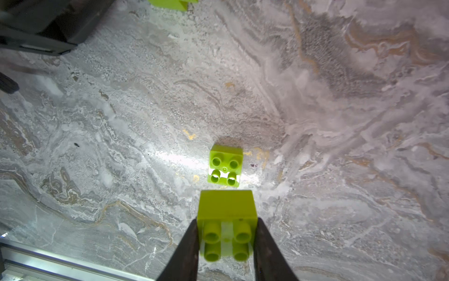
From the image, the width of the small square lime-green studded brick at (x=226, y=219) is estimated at 0.031 metres.
